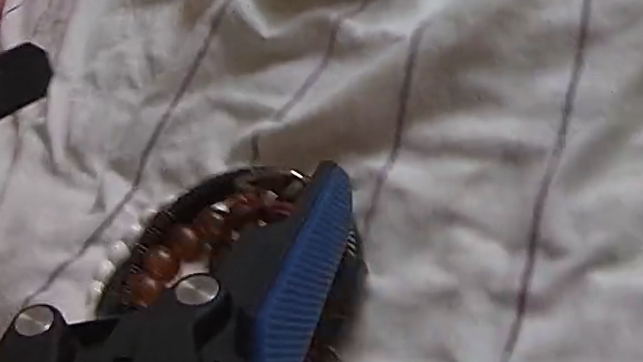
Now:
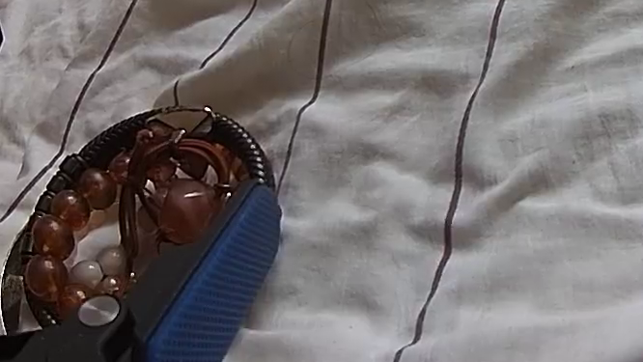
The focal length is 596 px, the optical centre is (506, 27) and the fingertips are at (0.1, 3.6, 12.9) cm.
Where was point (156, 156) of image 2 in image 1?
[244, 217]
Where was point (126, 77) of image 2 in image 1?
[201, 119]
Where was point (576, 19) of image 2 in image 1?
out of view
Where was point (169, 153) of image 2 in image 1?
[257, 214]
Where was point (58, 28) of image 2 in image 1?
[124, 56]
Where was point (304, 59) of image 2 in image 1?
[384, 120]
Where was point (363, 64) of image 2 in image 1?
[442, 129]
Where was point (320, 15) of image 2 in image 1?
[400, 80]
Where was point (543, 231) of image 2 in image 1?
[608, 303]
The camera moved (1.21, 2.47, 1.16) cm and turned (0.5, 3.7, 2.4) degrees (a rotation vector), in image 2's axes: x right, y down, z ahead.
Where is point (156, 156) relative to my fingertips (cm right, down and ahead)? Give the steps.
Same point in image 1: (244, 217)
Lens distortion: noticeable, but triangulation still works here
With the camera's turn undone = (244, 217) rotated by (-0.5, -3.7, -2.4) degrees = (205, 241)
Parallax in y = 241 - 156 = 85 px
Pixels from centre = 241 - 27 = 214 px
Depth = (focal length × move down - pixels from centre × move ahead) / parallax = (596 × 2.47 - 214 × 1.16) / 85 = (1472.12 - 248.24) / 85 = 1223.88 / 85 = 14.4 cm
Right of the camera ≈ -9.8 cm
Down from the camera ≈ 3.7 cm
From the fingertips = (right, down, depth) - fingertips = (-9.8, 3.7, 14.4) - (0.1, 3.6, 12.9) = (-9.9, 0.1, 1.5) cm
If I closed now, would that point be between the fingertips? no
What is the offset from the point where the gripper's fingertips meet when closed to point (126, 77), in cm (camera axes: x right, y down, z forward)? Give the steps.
Same point in image 1: (201, 119)
Lens distortion: noticeable, but triangulation still works here
With the camera's turn undone = (201, 119) rotated by (-0.5, -3.7, -2.4) degrees = (155, 142)
Parallax in y = 142 - 77 = 65 px
Pixels from centre = 142 - 27 = 115 px
Depth = (focal length × move down - pixels from centre × move ahead) / parallax = (596 × 2.47 - 115 × 1.16) / 65 = (1472.12 - 133.4) / 65 = 1338.72 / 65 = 20.6 cm
Right of the camera ≈ -15.4 cm
Down from the camera ≈ 2.1 cm
From the fingertips = (right, down, depth) - fingertips = (-15.4, 2.1, 20.6) - (0.1, 3.6, 12.9) = (-15.5, -1.5, 7.7) cm
If I closed now, would that point be between the fingertips? no
